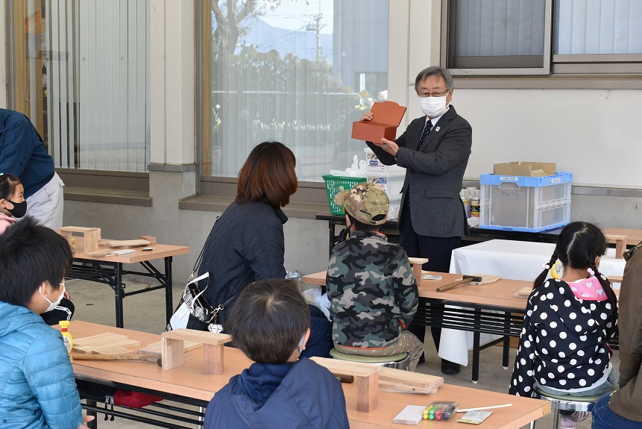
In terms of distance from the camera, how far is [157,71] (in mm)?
7724

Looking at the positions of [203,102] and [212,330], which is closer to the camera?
[212,330]

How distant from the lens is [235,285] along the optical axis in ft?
12.2

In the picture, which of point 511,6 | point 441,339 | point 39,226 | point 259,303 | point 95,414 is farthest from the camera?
point 511,6

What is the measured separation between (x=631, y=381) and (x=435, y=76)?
255 cm

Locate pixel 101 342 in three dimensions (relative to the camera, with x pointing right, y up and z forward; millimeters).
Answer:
(-764, -447, 3117)

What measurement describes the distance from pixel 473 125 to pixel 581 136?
2.51ft

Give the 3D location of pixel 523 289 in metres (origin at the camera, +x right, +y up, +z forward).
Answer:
(0.89, -0.33, 3.94)

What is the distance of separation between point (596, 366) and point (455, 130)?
206 centimetres

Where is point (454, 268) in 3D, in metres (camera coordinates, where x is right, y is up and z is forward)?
(0.74, -0.30, 4.96)

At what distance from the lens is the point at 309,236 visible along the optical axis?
278 inches

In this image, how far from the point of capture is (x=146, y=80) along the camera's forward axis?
8252mm

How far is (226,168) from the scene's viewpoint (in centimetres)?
785

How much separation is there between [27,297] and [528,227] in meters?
3.64

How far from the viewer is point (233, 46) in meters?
7.77

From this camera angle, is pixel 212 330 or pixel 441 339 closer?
pixel 212 330

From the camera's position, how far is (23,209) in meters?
4.57

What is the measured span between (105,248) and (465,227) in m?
2.10

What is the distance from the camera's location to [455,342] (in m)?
4.84

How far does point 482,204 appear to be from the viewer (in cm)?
562

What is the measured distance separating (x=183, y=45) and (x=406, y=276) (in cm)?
459

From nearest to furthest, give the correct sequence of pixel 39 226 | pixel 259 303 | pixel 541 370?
pixel 259 303 < pixel 39 226 < pixel 541 370

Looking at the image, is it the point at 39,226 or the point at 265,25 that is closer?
the point at 39,226
